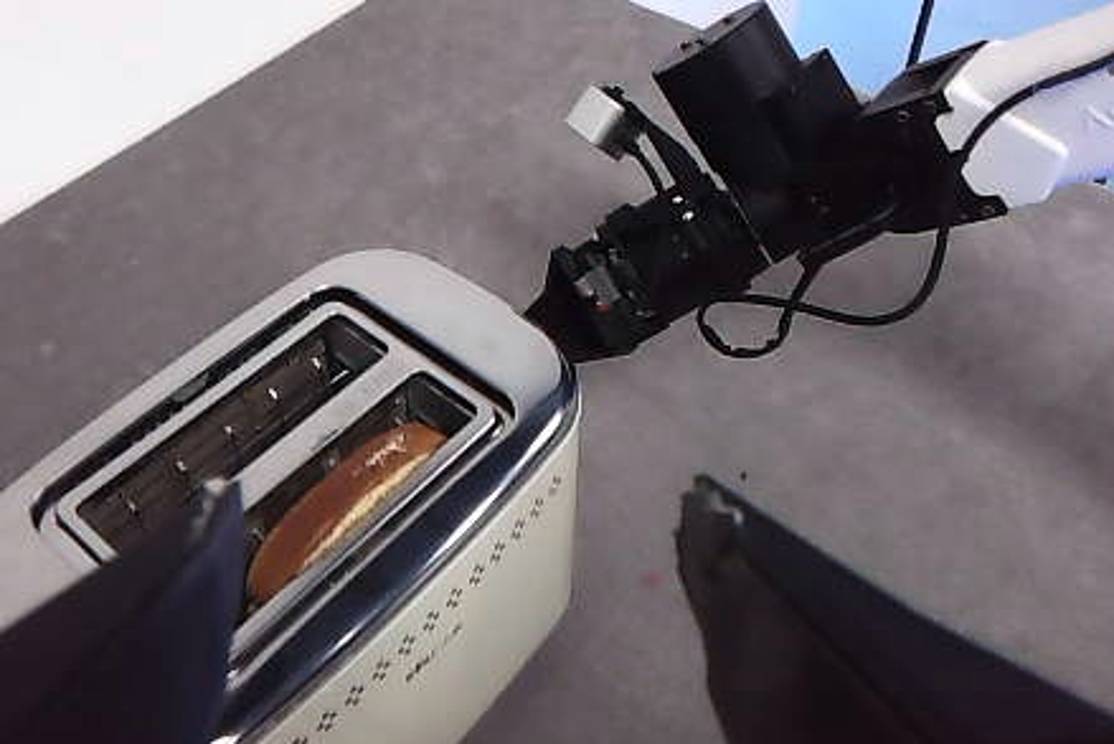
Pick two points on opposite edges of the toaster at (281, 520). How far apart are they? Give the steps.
Real size ~ 21.3 cm
Edges: (157, 373), (462, 733)
Apparent size = sqrt((462 - 157)**2 + (733 - 373)**2) = 472 px
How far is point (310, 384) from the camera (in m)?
0.520
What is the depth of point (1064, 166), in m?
0.498
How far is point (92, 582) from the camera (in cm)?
10.2
